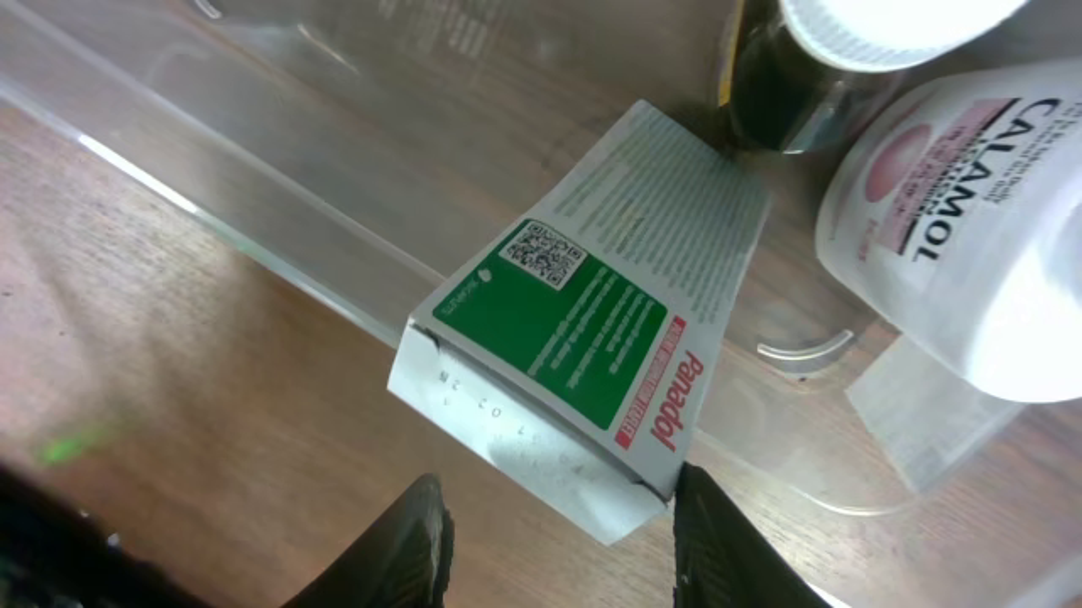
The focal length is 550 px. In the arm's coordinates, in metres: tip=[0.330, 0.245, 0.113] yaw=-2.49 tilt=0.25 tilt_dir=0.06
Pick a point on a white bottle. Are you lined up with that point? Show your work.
White bottle: pixel (949, 230)
Going straight down, the gripper lands at: (538, 494)
Gap right in the picture ≈ 0.074 m
Gap up in the picture ≈ 0.044 m
Picture right, in the arm's axes = (cos(yaw), sin(yaw)) = (cos(-2.49), sin(-2.49)) = (-0.795, -0.606)
Picture up, in the arm's axes = (-sin(yaw), cos(yaw)) = (0.606, -0.795)
Move = gap right * picture right + gap up * picture up = 0.074 * (-0.795, -0.606) + 0.044 * (0.606, -0.795) = (-0.032, -0.080) m
New position = tip + move = (0.330, 0.245) + (-0.032, -0.080) = (0.298, 0.165) m
Length of the move = sqrt((-0.032)^2 + (-0.080)^2) = 0.086 m
Lined up (within 0.02 m)? 0.086 >= 0.02, so no
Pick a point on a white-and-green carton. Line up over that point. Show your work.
White-and-green carton: pixel (562, 347)
Going straight down, the gripper lands at: (538, 494)
Gap right in the picture ≈ 0.002 m
Gap up in the picture ≈ 0.026 m
Picture right, in the arm's axes = (cos(yaw), sin(yaw)) = (cos(-2.49), sin(-2.49)) = (-0.795, -0.606)
Picture up, in the arm's axes = (-sin(yaw), cos(yaw)) = (0.606, -0.795)
Move = gap right * picture right + gap up * picture up = 0.002 * (-0.795, -0.606) + 0.026 * (0.606, -0.795) = (0.014, -0.022) m
New position = tip + move = (0.330, 0.245) + (0.014, -0.022) = (0.344, 0.223) m
Length of the move = sqrt(0.014^2 + (-0.022)^2) = 0.026 m
Already lined up (within 0.02 m)? 0.026 >= 0.02, so no
